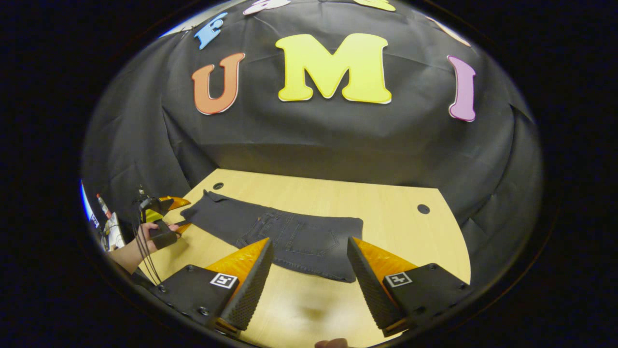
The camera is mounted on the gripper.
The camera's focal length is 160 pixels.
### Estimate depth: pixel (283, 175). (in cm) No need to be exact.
68 centimeters

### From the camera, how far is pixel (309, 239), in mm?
379 millimeters

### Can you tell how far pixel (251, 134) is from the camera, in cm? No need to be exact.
54 centimeters

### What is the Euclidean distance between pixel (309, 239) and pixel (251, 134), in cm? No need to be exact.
46 centimeters

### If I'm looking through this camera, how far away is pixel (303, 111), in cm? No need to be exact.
45 centimeters

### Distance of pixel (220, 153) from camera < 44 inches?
Yes

